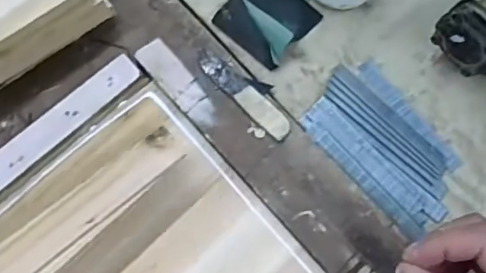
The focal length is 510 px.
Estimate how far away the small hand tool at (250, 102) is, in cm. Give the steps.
Edge pixels: (205, 53), (289, 133)
True size across the view ≈ 9.7 cm
Size in the image = sqrt((289 - 205)^2 + (133 - 53)^2) = 116 px
Depth = focal length * true size / size in the image = 510 * 9.7 / 116 = 42.6 cm
